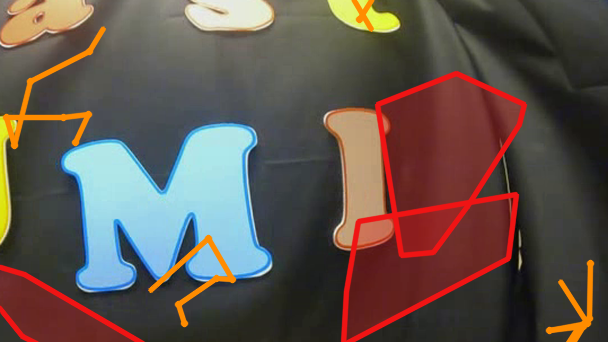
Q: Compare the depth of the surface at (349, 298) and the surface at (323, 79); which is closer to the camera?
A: the surface at (349, 298)
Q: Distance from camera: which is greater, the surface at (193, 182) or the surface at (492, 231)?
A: the surface at (492, 231)
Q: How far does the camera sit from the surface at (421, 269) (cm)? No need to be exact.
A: 72 cm
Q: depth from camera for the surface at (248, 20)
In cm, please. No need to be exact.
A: 78 cm
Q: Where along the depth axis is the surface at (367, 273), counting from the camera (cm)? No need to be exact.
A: 69 cm
